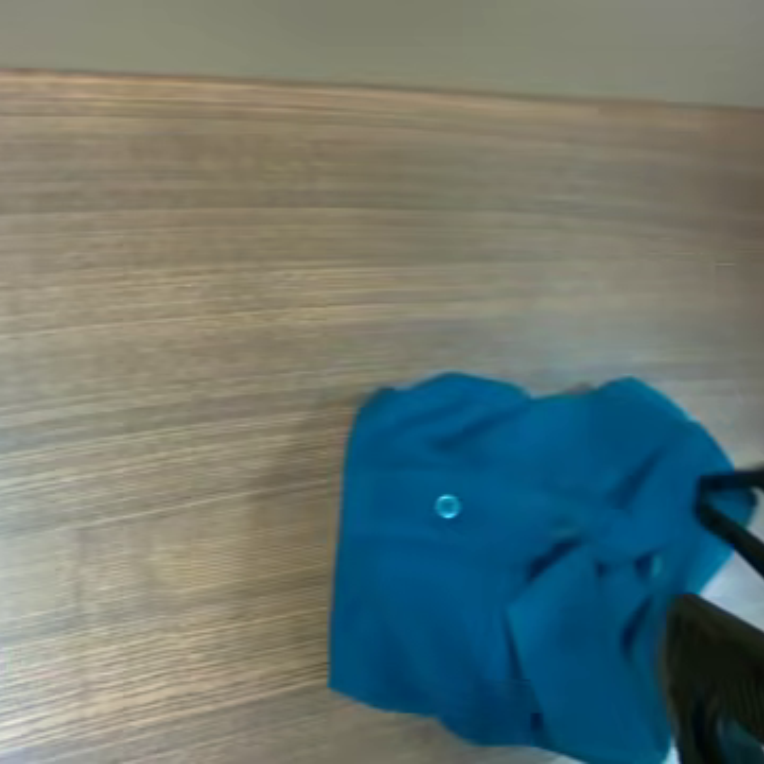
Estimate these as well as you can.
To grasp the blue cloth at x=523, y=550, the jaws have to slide right.
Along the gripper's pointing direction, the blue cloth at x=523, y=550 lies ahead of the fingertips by 22 centimeters.
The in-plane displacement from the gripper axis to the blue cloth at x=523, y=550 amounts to 10 centimeters to the right and 17 centimeters down.
